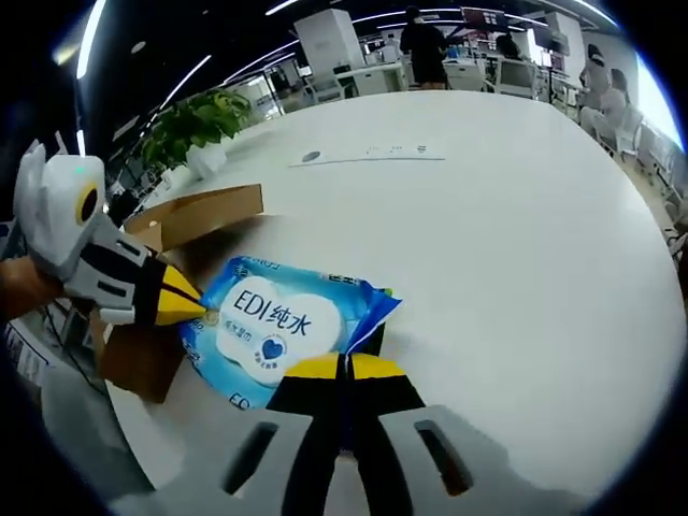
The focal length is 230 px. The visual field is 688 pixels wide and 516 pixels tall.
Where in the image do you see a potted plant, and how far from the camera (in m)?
(199,124), 0.482 m

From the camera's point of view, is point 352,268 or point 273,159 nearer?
point 352,268

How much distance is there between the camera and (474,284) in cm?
15.9

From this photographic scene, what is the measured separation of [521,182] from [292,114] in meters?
0.981

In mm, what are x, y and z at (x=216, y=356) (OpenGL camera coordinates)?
(-98, -78, -140)

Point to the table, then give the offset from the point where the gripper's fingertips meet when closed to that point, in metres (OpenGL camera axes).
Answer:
(517, 247), offset (0.148, 0.061, -0.037)

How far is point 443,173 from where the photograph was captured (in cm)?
26.6

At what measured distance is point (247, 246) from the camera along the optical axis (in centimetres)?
28.0

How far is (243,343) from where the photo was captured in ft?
0.463

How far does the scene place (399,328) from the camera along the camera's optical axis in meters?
0.157

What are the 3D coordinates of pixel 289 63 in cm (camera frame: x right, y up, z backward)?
(-138.9, 480.8, -407.8)

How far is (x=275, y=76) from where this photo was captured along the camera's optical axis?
4.360 meters

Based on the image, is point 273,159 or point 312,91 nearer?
point 273,159

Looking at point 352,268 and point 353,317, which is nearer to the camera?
point 353,317

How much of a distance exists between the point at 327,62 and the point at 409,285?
225.33 inches

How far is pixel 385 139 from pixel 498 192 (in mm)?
248

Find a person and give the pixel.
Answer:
(421,49)

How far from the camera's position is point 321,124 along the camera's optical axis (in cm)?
58.6

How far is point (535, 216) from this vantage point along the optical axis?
0.178 m

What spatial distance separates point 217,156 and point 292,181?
473 mm

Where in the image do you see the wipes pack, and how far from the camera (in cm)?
(274, 323), 14.6 cm

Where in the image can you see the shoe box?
(144, 355)
